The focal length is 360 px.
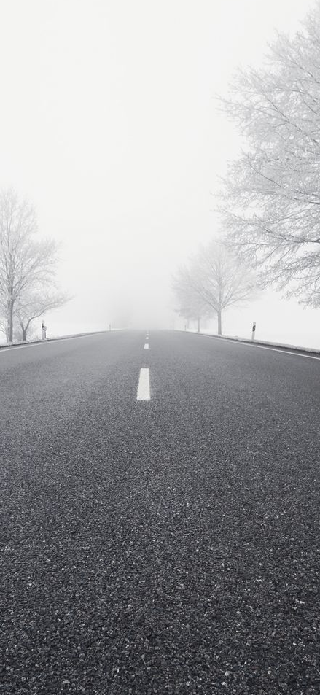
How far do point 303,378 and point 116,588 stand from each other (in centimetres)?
503

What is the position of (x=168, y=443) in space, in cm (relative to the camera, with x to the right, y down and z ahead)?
(6, 72, 274)

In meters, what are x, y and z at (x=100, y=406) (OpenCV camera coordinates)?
(-0.63, 0.62, 3.80)

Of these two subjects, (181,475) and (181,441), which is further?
(181,441)

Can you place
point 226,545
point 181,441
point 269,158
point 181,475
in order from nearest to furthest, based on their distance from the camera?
point 226,545 < point 181,475 < point 181,441 < point 269,158

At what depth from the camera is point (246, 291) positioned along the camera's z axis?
28.1 meters

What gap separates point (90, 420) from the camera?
331 centimetres

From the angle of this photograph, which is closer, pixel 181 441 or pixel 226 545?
pixel 226 545

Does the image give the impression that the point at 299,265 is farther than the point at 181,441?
Yes

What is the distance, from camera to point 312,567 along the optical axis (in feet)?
4.75

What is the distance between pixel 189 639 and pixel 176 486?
0.97 metres

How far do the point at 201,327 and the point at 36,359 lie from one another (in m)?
54.6

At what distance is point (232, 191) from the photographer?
10.6 metres

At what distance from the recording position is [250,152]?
398 inches

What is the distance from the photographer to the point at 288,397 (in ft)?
14.0

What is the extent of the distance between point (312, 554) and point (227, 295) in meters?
28.1

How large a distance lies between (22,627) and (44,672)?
19 cm

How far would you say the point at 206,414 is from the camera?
3.53 m

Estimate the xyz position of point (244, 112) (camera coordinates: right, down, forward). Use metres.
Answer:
(2.33, -6.51, 9.78)

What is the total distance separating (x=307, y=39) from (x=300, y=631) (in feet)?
38.2

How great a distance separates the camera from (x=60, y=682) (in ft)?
3.16

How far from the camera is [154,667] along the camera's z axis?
101 centimetres

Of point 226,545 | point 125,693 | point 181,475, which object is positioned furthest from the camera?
point 181,475
